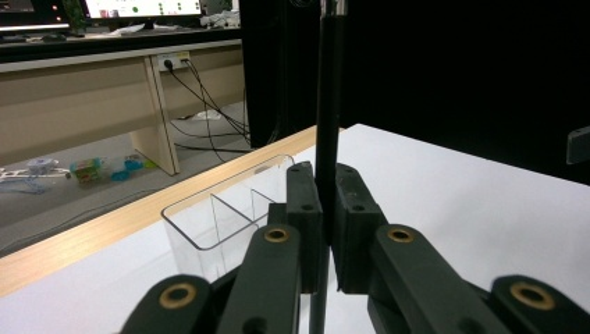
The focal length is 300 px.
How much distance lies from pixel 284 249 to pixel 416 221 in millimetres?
331

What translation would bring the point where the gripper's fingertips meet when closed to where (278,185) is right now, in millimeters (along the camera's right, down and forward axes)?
(-26, 12, 191)

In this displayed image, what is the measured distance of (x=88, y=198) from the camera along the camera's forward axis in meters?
1.59

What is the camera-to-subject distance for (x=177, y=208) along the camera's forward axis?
226mm

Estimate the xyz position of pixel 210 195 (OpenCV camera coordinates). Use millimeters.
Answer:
(-68, 23, 246)

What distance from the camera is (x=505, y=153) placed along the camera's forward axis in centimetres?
86.0

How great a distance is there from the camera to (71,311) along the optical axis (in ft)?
0.85

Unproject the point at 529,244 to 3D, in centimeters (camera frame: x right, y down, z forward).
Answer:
(25.5, 8.4, 32.6)

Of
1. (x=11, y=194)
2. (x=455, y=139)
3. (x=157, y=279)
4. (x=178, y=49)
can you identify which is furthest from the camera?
(x=11, y=194)

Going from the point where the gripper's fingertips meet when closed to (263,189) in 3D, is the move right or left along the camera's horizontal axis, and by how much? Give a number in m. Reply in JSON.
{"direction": "left", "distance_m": 0.040}

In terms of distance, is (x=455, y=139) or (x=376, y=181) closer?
(x=376, y=181)

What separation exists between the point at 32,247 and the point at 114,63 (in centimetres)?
120.7

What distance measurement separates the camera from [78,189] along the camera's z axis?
1.65m

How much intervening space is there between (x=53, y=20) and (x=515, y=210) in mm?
1926

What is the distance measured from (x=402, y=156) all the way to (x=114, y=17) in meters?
1.69

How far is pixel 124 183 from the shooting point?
1.72 meters

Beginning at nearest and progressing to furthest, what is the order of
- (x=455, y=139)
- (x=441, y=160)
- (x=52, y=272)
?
(x=52, y=272)
(x=441, y=160)
(x=455, y=139)

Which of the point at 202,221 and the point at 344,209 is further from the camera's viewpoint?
the point at 202,221

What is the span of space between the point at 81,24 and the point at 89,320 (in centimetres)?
173.9

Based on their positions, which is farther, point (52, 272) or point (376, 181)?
point (376, 181)

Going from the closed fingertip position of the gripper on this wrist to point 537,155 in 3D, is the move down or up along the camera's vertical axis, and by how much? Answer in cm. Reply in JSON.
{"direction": "up", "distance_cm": 3.9}

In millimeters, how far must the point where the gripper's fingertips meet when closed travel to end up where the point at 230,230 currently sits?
151

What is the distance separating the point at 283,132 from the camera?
5.053 ft

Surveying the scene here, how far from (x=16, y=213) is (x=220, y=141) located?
1.16 meters

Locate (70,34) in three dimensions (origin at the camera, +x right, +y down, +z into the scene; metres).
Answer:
(-1.096, -0.648, 1.460)

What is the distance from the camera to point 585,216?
36.6cm

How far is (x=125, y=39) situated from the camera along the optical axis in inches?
36.55
